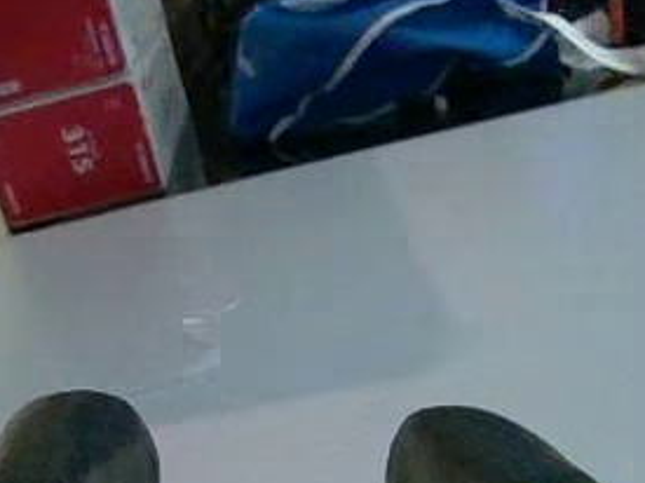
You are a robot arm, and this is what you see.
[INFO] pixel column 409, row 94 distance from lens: 90.7 cm
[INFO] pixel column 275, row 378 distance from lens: 46.8 cm
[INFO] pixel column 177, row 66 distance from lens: 121.8 cm
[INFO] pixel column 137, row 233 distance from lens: 75.6 cm
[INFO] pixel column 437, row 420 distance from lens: 9.8 cm
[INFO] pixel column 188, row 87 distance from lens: 119.9 cm
